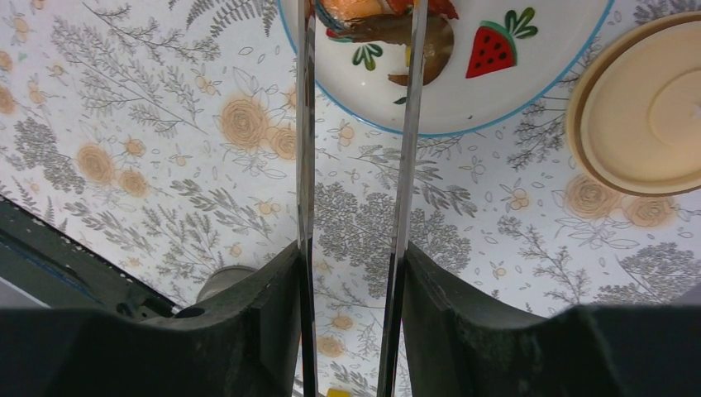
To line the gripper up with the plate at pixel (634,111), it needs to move 18.2 cm right.
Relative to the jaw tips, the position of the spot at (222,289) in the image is lower.
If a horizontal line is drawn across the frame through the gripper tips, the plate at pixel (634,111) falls above it.
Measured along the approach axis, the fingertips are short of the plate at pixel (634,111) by 11.1 cm.
